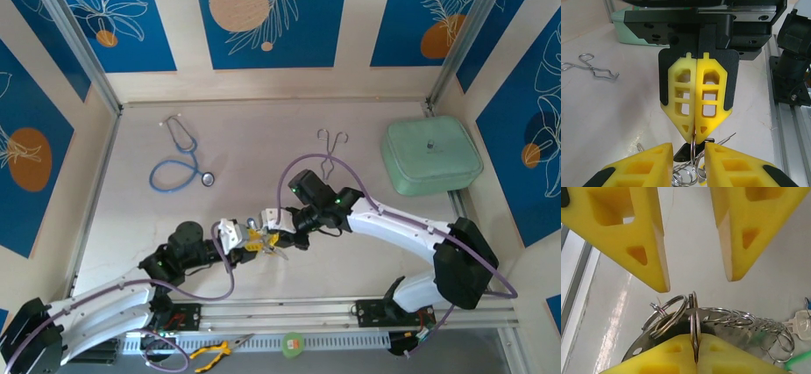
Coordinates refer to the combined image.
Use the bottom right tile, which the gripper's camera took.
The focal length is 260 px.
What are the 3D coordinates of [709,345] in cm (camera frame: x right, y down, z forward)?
(0.8, 2.1, 8.4)

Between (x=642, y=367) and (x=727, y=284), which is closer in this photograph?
(x=642, y=367)

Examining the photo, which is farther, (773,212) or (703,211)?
(703,211)

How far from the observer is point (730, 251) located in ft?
0.247

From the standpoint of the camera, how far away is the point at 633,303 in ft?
0.761

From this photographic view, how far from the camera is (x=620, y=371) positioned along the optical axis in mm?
70

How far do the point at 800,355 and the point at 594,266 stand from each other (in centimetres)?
19.4

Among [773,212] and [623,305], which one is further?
[623,305]

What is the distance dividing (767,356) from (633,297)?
4.82 inches

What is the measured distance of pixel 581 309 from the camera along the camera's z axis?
23.4 cm

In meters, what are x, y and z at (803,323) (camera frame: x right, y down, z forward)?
(0.098, 0.036, 0.217)

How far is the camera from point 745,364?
73mm

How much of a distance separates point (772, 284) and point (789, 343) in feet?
0.165

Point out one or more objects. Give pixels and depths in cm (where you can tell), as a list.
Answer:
- keyring (693,320)
- silver key (806,325): 21.6 cm

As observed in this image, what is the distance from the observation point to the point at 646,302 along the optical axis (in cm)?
23.2

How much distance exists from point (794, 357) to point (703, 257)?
112 millimetres

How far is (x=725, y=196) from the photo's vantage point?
73 mm

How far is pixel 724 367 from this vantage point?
0.240 feet
